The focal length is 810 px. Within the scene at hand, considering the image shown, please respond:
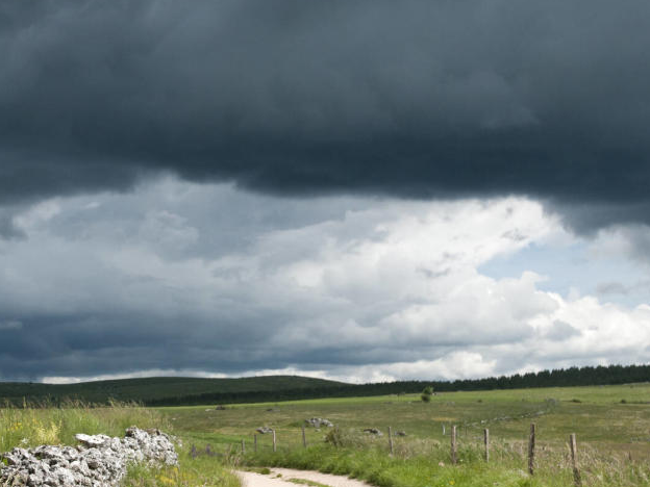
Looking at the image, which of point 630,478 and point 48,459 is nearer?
point 48,459

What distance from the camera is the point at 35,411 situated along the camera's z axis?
68.5ft

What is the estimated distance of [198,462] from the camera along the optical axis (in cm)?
3045

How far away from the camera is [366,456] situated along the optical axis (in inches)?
1533

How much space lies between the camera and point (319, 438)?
78.7 m

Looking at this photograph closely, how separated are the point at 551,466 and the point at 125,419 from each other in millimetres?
13326

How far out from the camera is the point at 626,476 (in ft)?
63.6

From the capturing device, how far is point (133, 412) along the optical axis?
27902 mm

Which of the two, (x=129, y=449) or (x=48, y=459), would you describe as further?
(x=129, y=449)

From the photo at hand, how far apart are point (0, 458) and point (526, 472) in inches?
630

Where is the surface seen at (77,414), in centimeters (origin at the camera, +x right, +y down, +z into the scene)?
(-720, 502, 2281)

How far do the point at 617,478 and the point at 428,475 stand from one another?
10.8 m

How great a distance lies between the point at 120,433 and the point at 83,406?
14.8 ft

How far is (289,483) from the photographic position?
34.5 meters

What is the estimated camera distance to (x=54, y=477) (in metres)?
13.8

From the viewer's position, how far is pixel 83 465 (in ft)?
50.9

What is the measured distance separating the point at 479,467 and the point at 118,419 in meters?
12.2

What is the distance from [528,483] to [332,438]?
102 ft

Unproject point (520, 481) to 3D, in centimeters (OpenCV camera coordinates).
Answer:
(498, 620, 2161)

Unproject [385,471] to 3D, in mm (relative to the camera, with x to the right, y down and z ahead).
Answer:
(2362, 9149, 32553)
